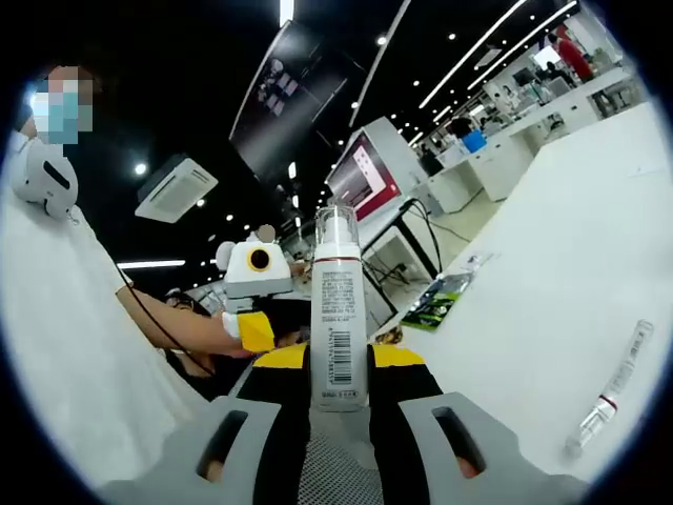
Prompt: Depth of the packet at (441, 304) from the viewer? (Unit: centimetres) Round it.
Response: 39 centimetres.

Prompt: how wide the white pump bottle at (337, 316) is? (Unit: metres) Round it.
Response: 0.03 metres

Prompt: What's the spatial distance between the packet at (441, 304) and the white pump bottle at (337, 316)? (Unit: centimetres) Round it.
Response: My estimate is 35 centimetres.

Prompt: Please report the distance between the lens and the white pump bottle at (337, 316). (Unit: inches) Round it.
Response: Roughly 4 inches from the viewpoint.

